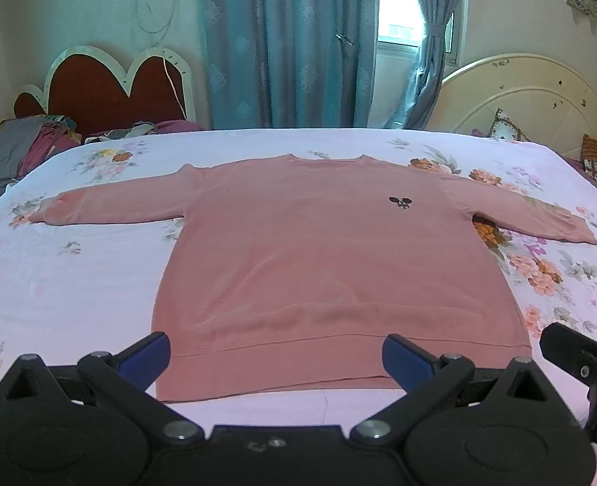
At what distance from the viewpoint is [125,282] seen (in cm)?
40.0

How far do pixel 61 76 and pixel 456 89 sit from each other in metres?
2.242

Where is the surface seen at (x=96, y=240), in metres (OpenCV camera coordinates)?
(-0.338, -0.007, 0.472)

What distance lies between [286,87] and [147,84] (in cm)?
75.2

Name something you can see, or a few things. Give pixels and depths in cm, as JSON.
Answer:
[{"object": "white floral-print bedsheet", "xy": [66, 285], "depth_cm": 38.6}]

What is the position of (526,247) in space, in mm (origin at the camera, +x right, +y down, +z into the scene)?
(413, 3, 482)

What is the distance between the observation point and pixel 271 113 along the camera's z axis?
1605 millimetres

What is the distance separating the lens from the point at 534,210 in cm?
57.8

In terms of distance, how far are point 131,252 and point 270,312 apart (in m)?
0.247

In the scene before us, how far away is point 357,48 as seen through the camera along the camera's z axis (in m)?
1.352

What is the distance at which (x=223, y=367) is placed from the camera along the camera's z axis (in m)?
0.309

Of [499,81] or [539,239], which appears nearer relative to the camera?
[539,239]

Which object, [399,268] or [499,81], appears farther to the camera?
[499,81]

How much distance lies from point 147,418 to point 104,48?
1.989 meters

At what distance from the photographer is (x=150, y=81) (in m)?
1.461

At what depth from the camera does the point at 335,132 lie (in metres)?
0.857

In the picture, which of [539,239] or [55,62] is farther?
[55,62]

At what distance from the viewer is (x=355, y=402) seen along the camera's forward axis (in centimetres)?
28.2
